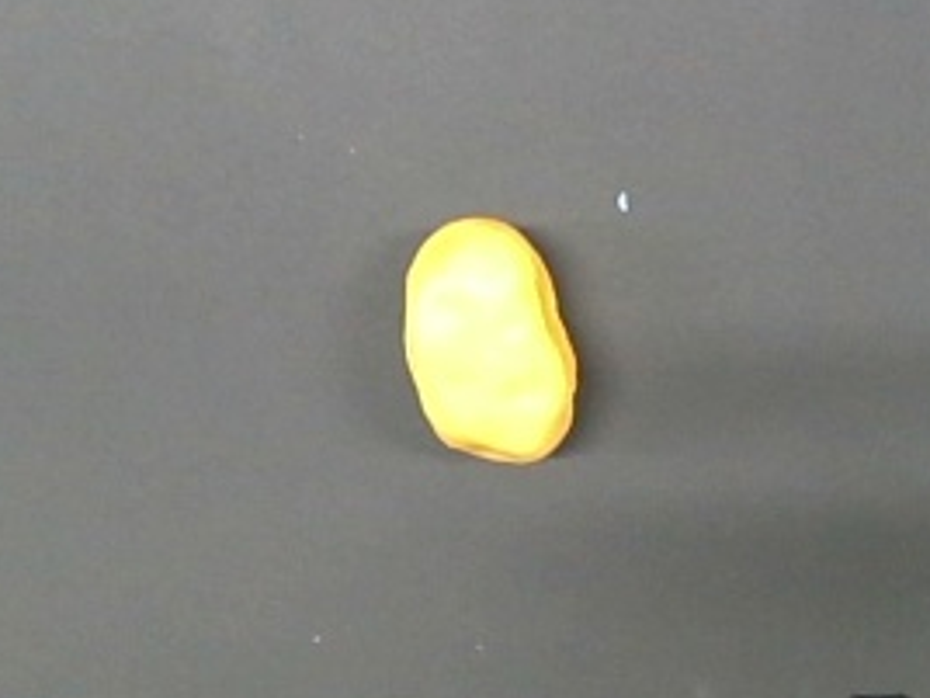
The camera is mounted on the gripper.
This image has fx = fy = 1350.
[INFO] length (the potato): 9.2cm
